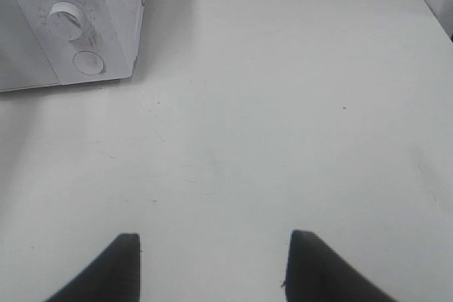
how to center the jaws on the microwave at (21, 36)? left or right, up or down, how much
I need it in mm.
208 mm left and 26 mm up.

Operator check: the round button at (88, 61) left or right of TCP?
Hmm, left.

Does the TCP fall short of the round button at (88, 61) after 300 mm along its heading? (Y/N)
Y.

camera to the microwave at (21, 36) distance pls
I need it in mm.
The microwave at (21, 36) sits about 477 mm away.

